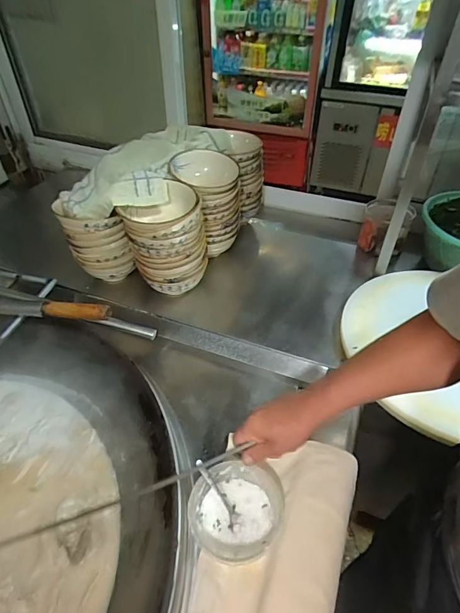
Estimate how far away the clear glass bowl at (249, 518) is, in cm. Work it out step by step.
Endpoints: (238, 458), (238, 562)
Real size ≈ 16.5 cm
Size in pixels = 562 - 458 = 104 px
Focal length ≈ 380 px
Distance = focal length · real size / size in pixels = 380 · 16.5 / 104 = 60.3 cm
